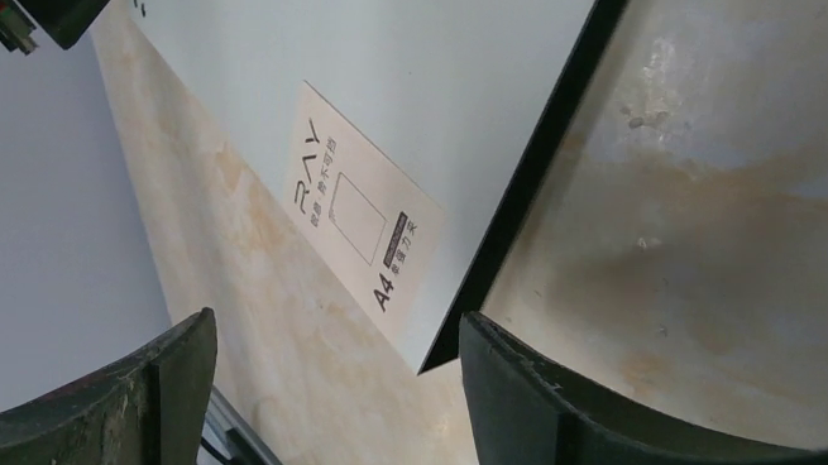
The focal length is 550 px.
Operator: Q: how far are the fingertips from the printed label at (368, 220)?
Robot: 4.8 centimetres.
